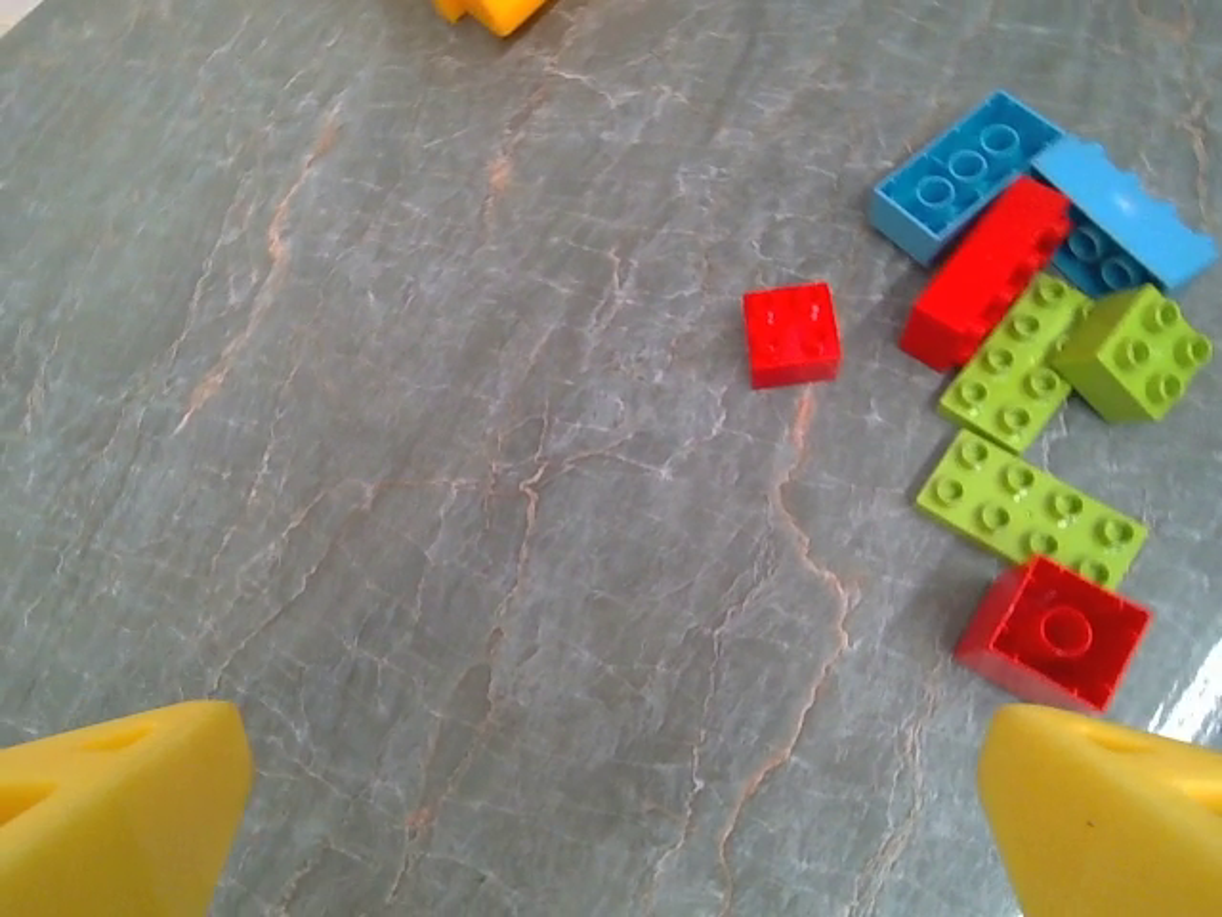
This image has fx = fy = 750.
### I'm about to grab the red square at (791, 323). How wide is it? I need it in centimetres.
About 3.2 centimetres, judging by the image.

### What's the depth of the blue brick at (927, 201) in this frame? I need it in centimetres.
That's 28.1 centimetres.

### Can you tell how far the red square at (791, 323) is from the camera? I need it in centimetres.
That's 27.2 centimetres.

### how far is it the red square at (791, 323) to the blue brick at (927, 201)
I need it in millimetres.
About 73 millimetres, straight-line.

